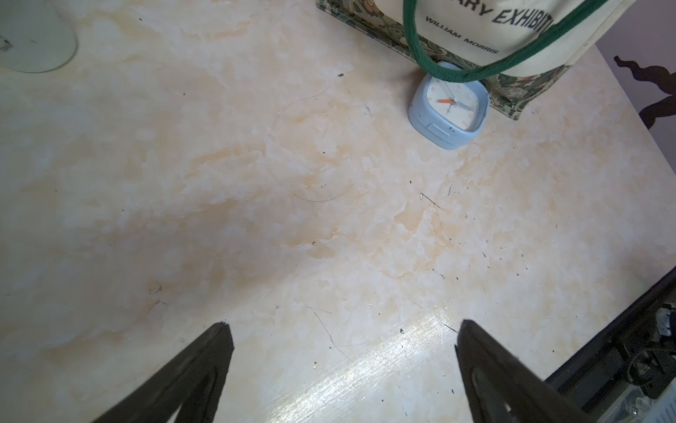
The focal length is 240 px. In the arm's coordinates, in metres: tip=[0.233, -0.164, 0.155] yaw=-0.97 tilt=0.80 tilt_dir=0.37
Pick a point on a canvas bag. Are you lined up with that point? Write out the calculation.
Canvas bag: at (470, 32)
Spot straight below the gripper: (307, 305)
Offset right in the image ≈ 0.149 m
Offset up in the image ≈ 0.248 m
Image right, in the arm's axes = (cos(yaw), sin(yaw)) = (cos(-0.97), sin(-0.97)) = (0.565, -0.825)
Image up, in the arm's axes = (-sin(yaw), cos(yaw)) = (0.825, 0.565)
Move = offset right · image right + offset up · image up = 0.149 · (0.565, -0.825) + 0.248 · (0.825, 0.565) = (0.289, 0.017) m
Goal = tip + move = (0.233, -0.164) + (0.289, 0.017) = (0.522, -0.147) m
Length of the move = √(0.289² + 0.017²) = 0.289 m
Lined up (within 0.02 m)? 0.289 ≥ 0.02, so no
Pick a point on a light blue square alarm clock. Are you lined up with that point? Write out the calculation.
Light blue square alarm clock: at (449, 106)
Spot straight below the gripper: (307, 305)
Offset right in the image ≈ 0.168 m
Offset up in the image ≈ 0.217 m
Image right, in the arm's axes = (cos(yaw), sin(yaw)) = (cos(-0.97), sin(-0.97)) = (0.565, -0.825)
Image up, in the arm's axes = (-sin(yaw), cos(yaw)) = (0.825, 0.565)
Move = offset right · image right + offset up · image up = 0.168 · (0.565, -0.825) + 0.217 · (0.825, 0.565) = (0.274, -0.016) m
Goal = tip + move = (0.233, -0.164) + (0.274, -0.016) = (0.507, -0.180) m
Length of the move = √(0.274² + (-0.016)²) = 0.274 m
Lined up (within 0.02 m)? 0.274 ≥ 0.02, so no
